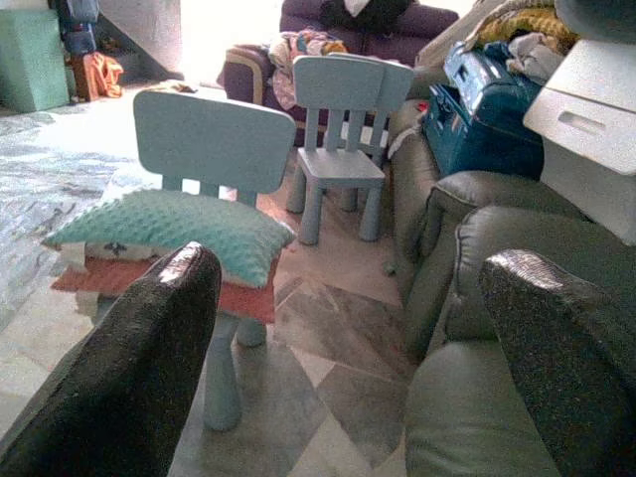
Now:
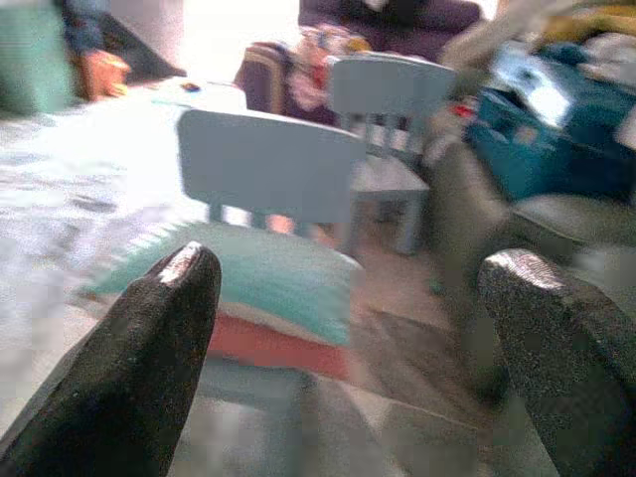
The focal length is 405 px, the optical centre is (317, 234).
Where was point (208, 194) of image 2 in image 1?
[161, 166]
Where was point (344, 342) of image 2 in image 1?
[263, 283]
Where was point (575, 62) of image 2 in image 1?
[503, 58]
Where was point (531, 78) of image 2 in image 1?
[463, 71]
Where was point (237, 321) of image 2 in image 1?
hidden
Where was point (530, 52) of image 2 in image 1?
[466, 49]
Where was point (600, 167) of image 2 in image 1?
[511, 147]
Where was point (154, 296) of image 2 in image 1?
on the gripper
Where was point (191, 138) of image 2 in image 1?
[147, 117]
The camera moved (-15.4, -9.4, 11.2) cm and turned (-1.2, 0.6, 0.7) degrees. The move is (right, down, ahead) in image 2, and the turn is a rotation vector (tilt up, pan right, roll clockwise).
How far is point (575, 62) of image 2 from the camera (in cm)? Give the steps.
Same point in image 1: (503, 58)
Lens distortion: small
With the camera's turn undone = (503, 58) rotated by (1.2, -0.6, -0.7) degrees = (497, 46)
Disparity in x = 497 - 575 = -78 px
Pixels from centre = 497 - 317 = 180 px
Depth = (focal length × move right - pixels from centre × move ahead) / disparity = (405 × (-15.4) - 180 × 11.2) / (-78) = (-6237 - 2016) / (-78) = -8253 / (-78) = 105.8 cm
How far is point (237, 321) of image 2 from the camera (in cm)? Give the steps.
Same point in image 1: hidden, so can't triangulate
Estimated depth ≈ 68.5 cm
